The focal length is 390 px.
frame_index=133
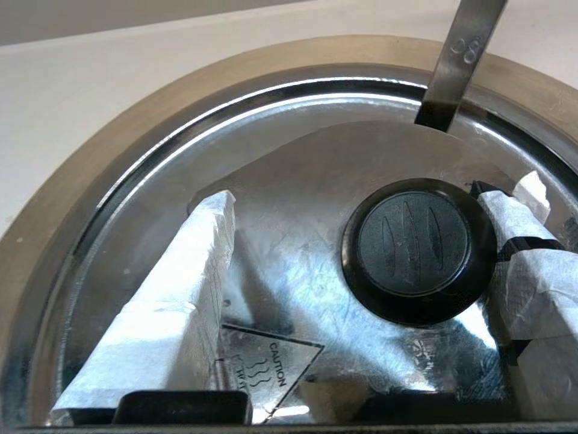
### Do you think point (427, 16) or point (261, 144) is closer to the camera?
point (261, 144)

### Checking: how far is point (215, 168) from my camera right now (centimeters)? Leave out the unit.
17.7

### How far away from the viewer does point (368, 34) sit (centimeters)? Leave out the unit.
20.1

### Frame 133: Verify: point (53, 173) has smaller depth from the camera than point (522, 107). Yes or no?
No

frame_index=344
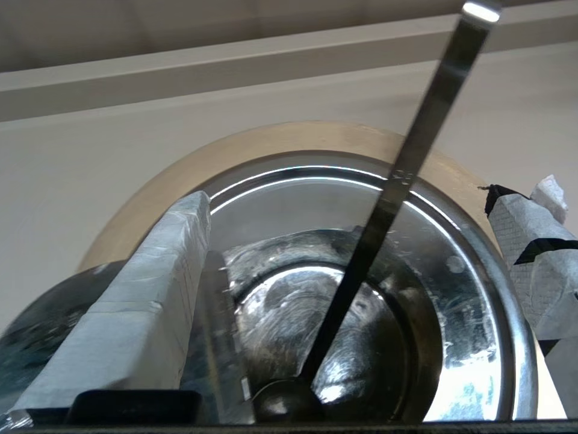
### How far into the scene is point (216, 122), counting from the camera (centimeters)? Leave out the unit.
27.4

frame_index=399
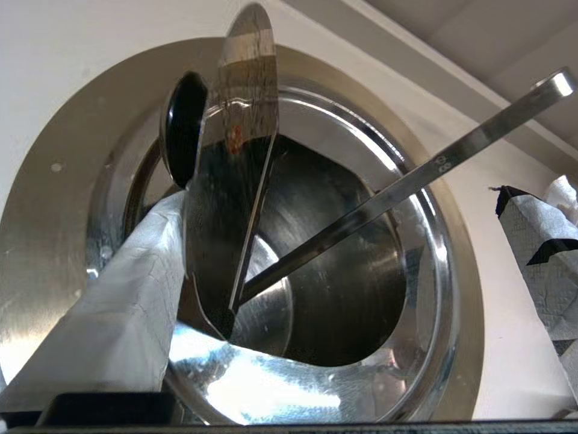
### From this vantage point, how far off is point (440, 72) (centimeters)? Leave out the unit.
32.4

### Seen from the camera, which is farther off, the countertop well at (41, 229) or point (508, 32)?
point (508, 32)

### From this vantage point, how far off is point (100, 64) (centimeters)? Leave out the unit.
20.3

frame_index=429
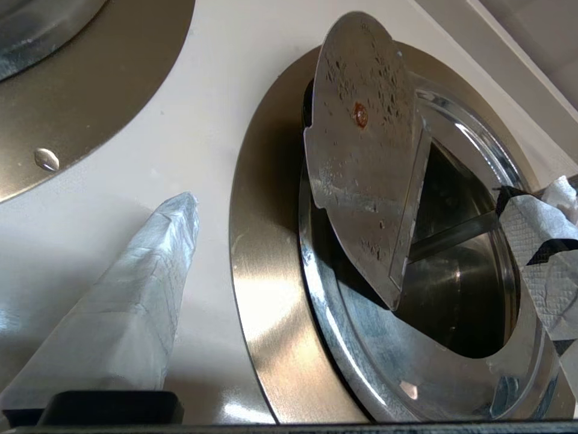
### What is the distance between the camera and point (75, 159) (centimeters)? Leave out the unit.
14.1

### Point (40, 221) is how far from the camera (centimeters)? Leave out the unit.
13.0

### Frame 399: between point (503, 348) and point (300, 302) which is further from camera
point (503, 348)

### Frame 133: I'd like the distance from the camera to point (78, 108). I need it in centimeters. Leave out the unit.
21.2

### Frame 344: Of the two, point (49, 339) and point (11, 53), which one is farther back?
point (11, 53)

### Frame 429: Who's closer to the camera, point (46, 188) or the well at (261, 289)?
point (46, 188)

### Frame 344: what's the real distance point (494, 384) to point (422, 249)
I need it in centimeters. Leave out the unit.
8.2

